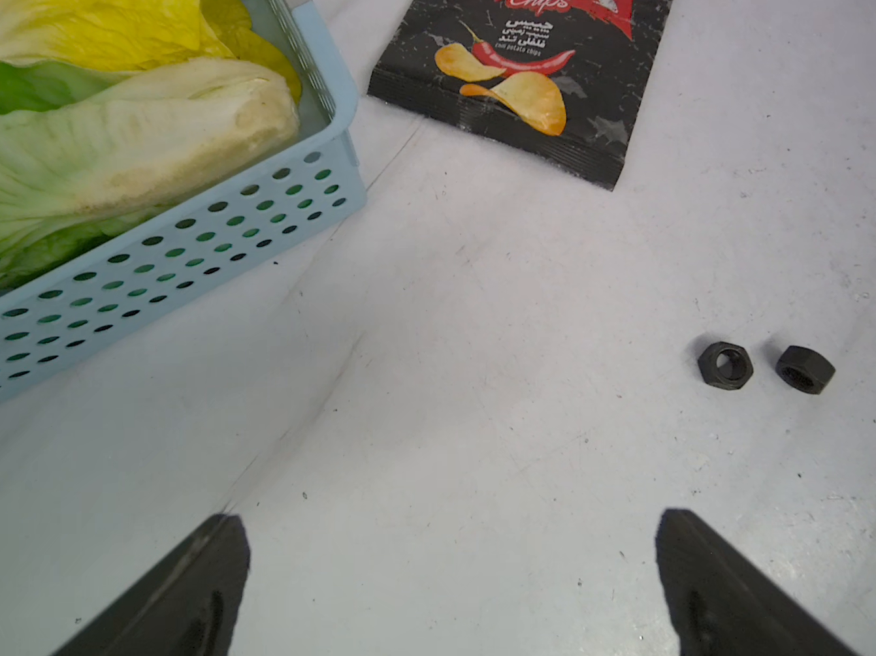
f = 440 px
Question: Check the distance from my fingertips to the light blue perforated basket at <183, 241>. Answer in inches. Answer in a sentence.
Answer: Distance from the claw tips to the light blue perforated basket at <183, 241> is estimated at 6.5 inches.

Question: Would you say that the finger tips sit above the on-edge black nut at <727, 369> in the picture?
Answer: No.

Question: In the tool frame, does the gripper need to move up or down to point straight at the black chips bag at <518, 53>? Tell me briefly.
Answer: It's up in the gripper's frame.

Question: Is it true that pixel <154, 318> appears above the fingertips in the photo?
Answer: Yes.

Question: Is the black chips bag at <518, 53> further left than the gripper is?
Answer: No

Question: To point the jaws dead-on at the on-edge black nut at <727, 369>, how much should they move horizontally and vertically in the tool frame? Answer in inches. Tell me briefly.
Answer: Shift 6.0 inches to the right and 2.1 inches down.

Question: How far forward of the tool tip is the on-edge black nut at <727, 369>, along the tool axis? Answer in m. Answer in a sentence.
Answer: Moving straight along its axis, the tool tip reaches the level of the on-edge black nut at <727, 369> after 0.121 meters.

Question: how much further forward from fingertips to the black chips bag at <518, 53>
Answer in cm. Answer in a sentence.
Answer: Only counting the approach direction, the black chips bag at <518, 53> is forward of the fingertip plane by 23.1 centimeters.

